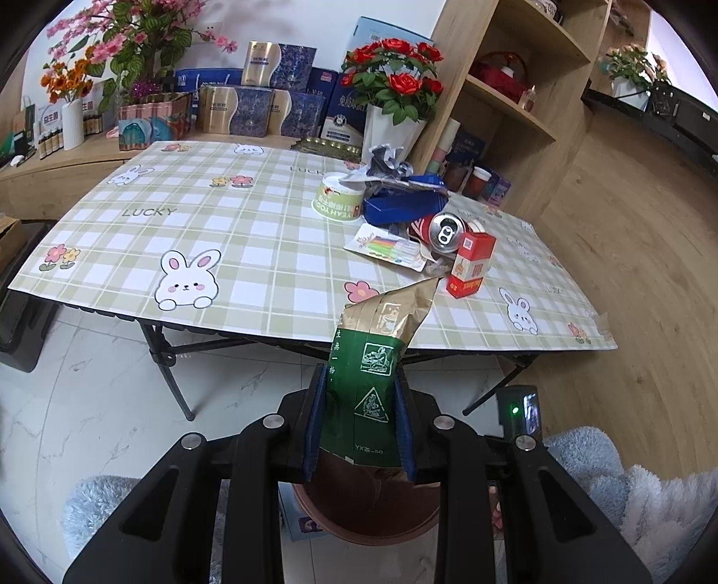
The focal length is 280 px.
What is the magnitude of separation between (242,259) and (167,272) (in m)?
0.091

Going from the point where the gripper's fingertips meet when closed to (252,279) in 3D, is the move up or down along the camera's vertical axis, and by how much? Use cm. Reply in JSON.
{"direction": "up", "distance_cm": 5.6}

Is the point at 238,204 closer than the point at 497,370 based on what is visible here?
Yes

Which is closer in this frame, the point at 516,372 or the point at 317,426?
the point at 317,426

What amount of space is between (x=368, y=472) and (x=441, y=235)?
466mm

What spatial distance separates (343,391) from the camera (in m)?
0.108

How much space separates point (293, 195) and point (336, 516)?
1.921 feet

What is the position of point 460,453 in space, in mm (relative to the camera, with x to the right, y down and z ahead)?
(28, 42, 63)

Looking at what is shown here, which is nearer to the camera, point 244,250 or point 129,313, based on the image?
point 129,313

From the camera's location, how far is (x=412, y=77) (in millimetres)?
509

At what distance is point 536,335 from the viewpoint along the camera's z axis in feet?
1.236

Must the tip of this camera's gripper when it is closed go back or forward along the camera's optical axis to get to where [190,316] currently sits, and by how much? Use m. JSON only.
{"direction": "forward", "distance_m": 0.097}

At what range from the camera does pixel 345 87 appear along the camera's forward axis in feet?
2.388

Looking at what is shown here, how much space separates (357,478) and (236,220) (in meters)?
0.513

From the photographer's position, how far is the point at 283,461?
6.4cm

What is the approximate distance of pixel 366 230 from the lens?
0.407 m

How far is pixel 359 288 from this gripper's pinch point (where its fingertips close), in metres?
0.200

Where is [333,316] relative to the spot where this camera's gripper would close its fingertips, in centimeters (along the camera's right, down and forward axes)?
(-2.4, -1.7, 15.3)

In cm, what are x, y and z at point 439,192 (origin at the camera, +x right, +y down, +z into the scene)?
(12.7, -16.2, 38.8)

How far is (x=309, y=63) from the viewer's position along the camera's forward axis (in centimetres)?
60.6

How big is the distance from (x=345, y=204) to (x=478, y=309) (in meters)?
0.251

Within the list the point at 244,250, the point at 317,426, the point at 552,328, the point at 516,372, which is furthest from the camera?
the point at 516,372

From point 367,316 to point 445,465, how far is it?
2.65 inches

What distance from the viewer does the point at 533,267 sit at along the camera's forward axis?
569mm

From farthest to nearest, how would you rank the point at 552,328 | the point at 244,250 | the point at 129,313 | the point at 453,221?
the point at 552,328 → the point at 453,221 → the point at 244,250 → the point at 129,313

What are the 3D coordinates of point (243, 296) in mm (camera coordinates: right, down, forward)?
(-116, -2, 265)

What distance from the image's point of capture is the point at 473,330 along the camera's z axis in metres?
0.336
